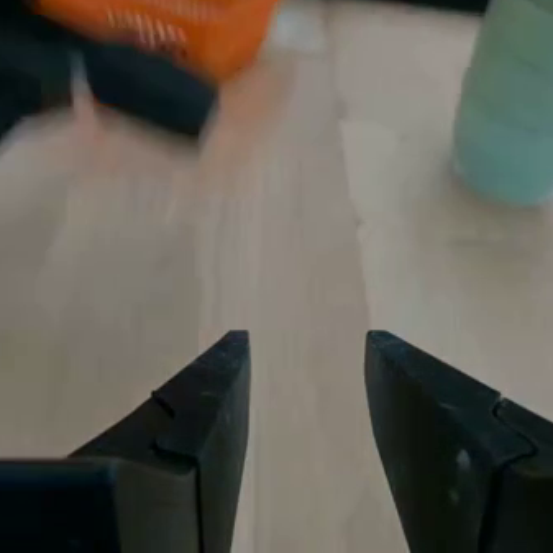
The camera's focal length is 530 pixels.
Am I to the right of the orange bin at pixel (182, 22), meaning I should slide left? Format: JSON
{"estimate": true}
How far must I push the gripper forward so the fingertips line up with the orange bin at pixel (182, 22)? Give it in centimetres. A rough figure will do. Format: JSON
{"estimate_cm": 22}
